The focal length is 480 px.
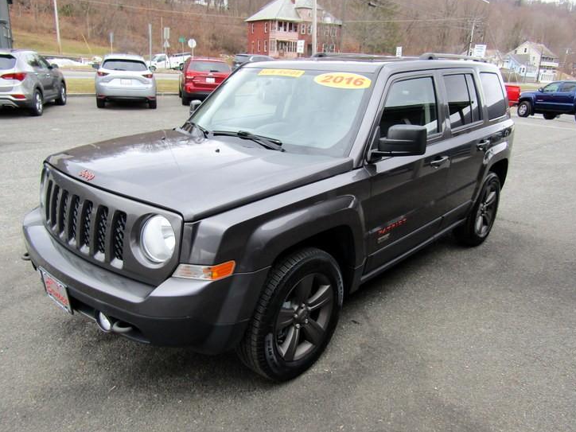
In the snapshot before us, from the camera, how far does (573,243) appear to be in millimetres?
5549

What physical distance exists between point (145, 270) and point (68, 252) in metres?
0.67

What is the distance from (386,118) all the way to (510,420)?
6.57 ft

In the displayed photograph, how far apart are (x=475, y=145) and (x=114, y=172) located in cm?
327

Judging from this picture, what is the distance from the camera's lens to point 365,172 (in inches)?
121

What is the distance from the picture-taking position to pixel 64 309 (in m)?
2.68

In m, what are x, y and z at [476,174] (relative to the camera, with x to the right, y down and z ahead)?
(1.83, -0.40, 4.63)

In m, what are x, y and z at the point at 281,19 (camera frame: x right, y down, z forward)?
(-1.10, -32.30, 78.66)

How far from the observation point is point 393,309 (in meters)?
3.78

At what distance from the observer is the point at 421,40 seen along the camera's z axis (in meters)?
78.5

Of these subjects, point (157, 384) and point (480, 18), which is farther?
point (480, 18)

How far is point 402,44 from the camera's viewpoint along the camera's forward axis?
73109 mm

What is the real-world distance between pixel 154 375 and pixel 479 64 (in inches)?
165

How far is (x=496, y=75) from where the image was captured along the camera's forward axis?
5227mm

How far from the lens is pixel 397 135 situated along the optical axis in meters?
2.96

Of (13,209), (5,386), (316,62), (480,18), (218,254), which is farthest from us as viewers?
(480,18)

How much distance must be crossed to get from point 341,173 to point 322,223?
387 millimetres

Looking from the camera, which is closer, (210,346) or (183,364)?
(210,346)

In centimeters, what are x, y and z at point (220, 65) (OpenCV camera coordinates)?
(-248, -554, 1766)

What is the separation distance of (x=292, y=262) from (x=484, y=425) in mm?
1356

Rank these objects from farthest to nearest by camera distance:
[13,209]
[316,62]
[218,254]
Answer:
[13,209]
[316,62]
[218,254]

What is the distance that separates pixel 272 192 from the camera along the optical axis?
8.33ft

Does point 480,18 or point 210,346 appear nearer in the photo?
point 210,346
